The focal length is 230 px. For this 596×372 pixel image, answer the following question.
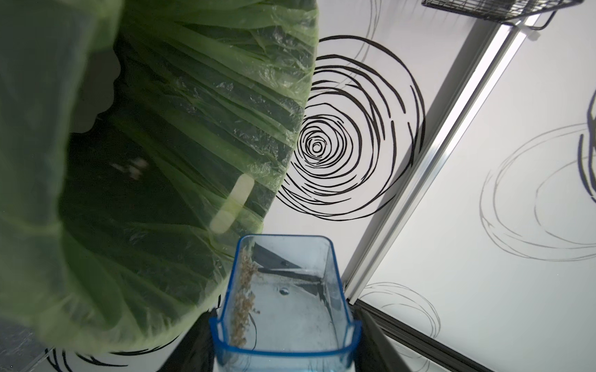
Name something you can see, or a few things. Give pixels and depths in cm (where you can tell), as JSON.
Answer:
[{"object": "bin", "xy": [227, 108], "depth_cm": 21.5}, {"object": "shavings", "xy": [243, 298]}, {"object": "tray", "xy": [292, 305]}]

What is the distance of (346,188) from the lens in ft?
1.52

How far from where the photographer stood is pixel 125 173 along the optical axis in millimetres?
203

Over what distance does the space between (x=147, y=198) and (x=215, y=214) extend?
0.06 meters

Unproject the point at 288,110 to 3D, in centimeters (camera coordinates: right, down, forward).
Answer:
(-0.9, -6.2, 20.6)

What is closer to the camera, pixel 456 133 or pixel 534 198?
pixel 456 133

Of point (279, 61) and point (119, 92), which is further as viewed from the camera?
point (119, 92)

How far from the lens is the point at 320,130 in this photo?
1.423 ft

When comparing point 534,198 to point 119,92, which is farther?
point 534,198

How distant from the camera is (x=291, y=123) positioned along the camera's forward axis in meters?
0.21

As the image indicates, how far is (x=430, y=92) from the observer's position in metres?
0.35

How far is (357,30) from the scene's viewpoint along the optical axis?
352 millimetres

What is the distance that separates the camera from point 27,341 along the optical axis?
0.28 m

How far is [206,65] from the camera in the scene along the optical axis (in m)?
0.20

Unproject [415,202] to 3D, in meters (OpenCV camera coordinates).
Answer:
(0.191, 0.025, 0.395)

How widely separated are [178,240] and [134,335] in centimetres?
9.0

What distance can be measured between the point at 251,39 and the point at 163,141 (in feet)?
0.43

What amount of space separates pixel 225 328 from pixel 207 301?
5.9cm
